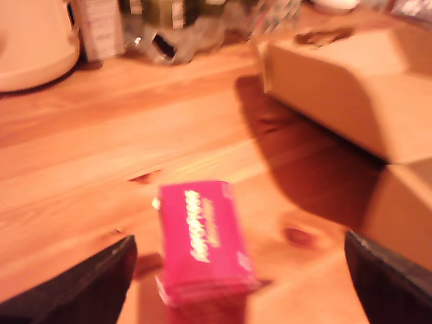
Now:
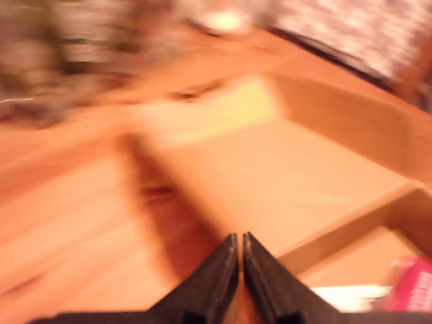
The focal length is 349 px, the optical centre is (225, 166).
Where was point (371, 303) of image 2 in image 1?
out of view
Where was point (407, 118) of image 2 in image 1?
out of view
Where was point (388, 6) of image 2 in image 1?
out of view
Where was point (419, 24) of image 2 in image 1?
out of view
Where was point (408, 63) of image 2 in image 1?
out of view
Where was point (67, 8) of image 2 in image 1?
out of view
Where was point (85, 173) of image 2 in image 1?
[207, 101]
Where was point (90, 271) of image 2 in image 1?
[212, 175]
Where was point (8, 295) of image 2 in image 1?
[136, 181]
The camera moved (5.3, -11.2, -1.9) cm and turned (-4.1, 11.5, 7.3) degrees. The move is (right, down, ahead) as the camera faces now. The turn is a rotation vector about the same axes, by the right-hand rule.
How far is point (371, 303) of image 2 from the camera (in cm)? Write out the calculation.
Same point in image 1: out of view, so can't triangulate
Depth by eye: about 32.9 cm
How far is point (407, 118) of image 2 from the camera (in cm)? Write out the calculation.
Same point in image 1: out of view, so can't triangulate
Depth by eye: about 36.2 cm
